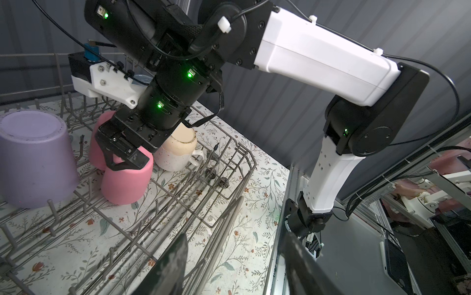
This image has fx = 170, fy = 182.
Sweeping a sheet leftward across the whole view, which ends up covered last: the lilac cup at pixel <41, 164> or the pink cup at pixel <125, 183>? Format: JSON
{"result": "the lilac cup"}

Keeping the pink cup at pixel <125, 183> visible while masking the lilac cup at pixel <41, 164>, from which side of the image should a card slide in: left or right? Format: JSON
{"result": "left"}

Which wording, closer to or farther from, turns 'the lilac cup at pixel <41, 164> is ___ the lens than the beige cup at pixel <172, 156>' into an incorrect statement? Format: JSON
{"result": "farther from"}

